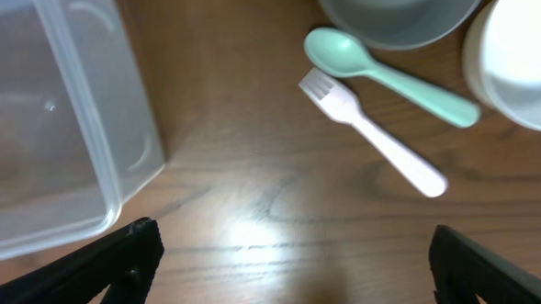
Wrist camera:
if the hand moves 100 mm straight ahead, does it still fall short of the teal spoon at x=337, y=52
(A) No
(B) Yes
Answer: (B)
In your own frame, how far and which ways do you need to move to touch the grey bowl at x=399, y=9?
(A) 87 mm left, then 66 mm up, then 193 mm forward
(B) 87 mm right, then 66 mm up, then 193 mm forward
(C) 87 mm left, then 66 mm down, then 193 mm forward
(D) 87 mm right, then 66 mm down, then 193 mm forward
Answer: (B)
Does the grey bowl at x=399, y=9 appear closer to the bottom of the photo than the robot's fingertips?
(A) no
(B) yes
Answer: (A)
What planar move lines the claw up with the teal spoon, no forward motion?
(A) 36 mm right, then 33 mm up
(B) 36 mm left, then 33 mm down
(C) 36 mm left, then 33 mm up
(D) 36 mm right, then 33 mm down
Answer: (A)
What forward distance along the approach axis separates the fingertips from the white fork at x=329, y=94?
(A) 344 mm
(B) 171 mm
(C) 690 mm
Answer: (B)
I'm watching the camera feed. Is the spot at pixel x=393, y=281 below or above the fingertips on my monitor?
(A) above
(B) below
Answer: (B)
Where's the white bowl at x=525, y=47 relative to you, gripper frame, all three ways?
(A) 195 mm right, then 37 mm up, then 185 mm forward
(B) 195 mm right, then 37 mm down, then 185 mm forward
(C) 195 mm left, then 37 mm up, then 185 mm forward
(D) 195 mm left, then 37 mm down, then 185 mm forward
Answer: (A)
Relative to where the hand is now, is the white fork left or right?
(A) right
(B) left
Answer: (A)
